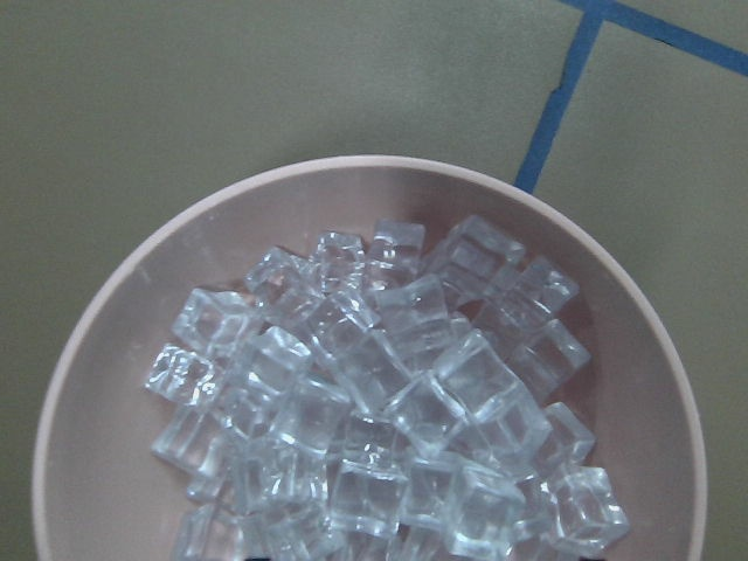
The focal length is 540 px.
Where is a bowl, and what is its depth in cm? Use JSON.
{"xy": [108, 501], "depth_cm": 19.0}
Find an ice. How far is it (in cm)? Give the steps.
Position in the image: (214, 320)
Opposite edges: (190, 345), (240, 295)
Size in the image = sqrt((240 - 190)^2 + (345 - 295)^2) = 71 px
Real size: about 2.7 cm
Distance = focal length * real size / size in the image = 540 * 2.7 / 71 = 20.5 cm
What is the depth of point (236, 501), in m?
0.21
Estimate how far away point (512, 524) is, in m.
0.20
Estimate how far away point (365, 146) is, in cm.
26.0
